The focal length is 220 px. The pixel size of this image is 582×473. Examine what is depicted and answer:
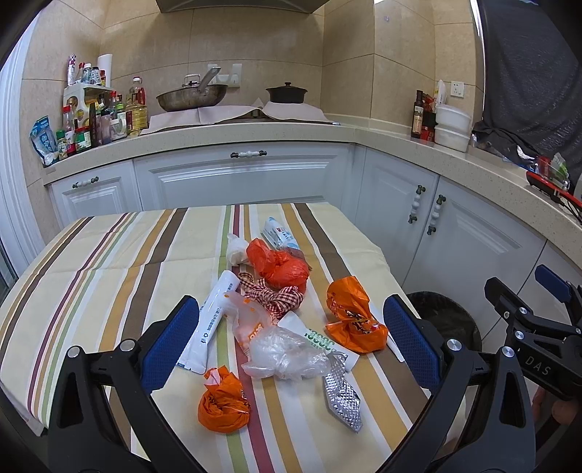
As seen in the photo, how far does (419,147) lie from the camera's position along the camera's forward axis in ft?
1.65

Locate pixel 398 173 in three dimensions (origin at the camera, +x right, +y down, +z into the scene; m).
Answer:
(0.335, -0.196, 0.636)

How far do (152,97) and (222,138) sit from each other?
72.1 centimetres

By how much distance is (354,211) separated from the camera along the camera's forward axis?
2.981 ft

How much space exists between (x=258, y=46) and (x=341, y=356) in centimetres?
138.4

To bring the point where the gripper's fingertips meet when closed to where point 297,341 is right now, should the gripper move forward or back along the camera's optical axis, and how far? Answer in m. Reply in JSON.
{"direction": "forward", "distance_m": 0.059}

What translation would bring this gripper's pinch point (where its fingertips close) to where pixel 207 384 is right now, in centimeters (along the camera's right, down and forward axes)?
(-6.9, 8.7, 1.4)

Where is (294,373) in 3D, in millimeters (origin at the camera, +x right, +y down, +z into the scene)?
(2, 110, 155)

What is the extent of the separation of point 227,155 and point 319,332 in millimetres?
616

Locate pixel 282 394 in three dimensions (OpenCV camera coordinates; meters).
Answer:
(-0.009, 0.145, 0.167)

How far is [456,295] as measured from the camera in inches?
18.80

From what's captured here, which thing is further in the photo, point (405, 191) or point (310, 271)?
point (405, 191)

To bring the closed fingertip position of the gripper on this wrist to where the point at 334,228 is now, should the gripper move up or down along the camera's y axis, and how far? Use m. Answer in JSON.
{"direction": "up", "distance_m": 0.049}

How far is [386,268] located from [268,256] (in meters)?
0.19

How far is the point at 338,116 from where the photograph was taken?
1.04 m

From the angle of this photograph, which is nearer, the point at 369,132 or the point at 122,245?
the point at 122,245

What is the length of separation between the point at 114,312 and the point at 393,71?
1218 millimetres

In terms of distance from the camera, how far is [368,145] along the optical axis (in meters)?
0.71

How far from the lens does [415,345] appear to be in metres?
0.07

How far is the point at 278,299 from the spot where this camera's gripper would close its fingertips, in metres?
0.11

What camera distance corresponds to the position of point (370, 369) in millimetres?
190

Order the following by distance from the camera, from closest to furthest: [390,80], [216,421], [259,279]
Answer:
1. [216,421]
2. [259,279]
3. [390,80]

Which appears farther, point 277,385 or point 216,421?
point 277,385

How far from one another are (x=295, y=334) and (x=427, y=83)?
4.255 ft

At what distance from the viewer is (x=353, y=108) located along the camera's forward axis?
0.93m

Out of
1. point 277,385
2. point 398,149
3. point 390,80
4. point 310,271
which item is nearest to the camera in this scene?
point 277,385

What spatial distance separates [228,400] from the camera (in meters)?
0.14
